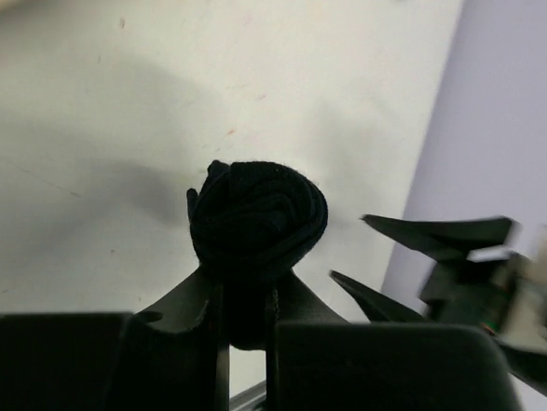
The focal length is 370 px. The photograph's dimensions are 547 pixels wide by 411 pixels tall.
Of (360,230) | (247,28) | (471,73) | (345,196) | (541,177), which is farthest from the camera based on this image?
(471,73)

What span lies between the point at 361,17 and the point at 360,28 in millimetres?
10

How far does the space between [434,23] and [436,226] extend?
391 mm

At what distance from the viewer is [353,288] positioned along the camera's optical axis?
300 millimetres

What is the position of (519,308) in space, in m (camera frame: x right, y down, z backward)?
(0.154, 0.065, -0.229)

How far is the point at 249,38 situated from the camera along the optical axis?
0.817 feet

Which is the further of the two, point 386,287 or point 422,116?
point 386,287

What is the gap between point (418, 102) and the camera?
1.895ft

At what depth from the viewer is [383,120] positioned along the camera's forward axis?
0.482 metres

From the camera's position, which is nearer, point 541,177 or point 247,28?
point 247,28

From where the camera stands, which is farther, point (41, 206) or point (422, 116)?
point (422, 116)

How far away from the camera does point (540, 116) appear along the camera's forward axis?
2.000ft

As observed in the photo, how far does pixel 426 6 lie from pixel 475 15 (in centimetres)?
26.0

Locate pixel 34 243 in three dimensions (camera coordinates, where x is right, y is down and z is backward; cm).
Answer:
(-11.5, 1.9, -17.3)

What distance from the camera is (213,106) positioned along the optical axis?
24.1 cm

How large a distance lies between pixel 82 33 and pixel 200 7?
7.5 centimetres

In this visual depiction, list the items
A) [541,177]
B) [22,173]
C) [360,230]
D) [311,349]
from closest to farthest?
[311,349]
[22,173]
[360,230]
[541,177]

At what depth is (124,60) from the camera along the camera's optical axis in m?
0.184

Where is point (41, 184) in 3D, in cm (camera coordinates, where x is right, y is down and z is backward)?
(-10.9, -1.0, -16.8)

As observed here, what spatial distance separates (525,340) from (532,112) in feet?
1.777

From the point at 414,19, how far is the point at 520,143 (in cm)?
31.4

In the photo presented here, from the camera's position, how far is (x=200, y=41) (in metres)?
0.218

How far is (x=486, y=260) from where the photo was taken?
11.09 inches
